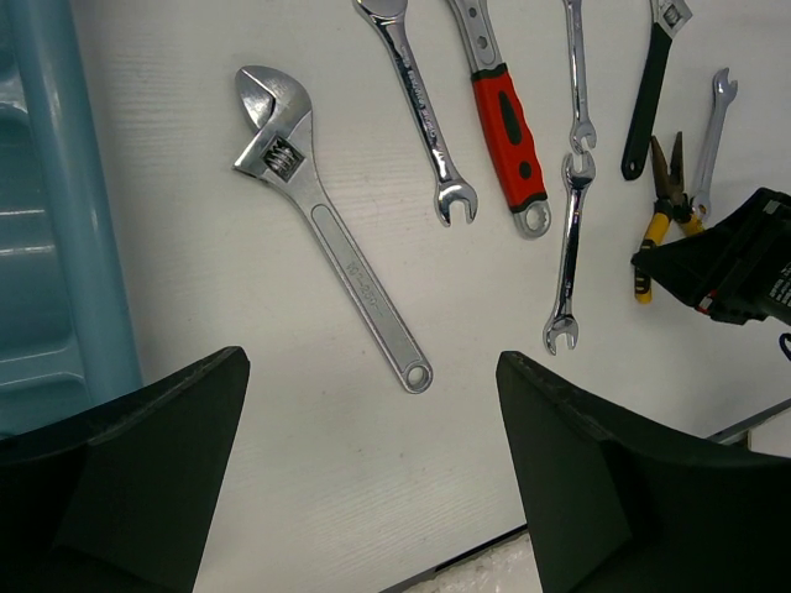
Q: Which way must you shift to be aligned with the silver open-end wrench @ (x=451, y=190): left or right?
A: Right
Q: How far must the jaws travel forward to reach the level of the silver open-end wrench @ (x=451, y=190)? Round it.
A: 21 cm
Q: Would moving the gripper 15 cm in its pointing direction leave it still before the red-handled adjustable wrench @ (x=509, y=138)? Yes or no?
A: Yes
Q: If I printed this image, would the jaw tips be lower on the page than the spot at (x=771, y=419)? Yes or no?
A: No
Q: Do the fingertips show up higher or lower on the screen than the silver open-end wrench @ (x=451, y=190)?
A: Lower
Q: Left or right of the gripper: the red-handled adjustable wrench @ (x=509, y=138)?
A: Right
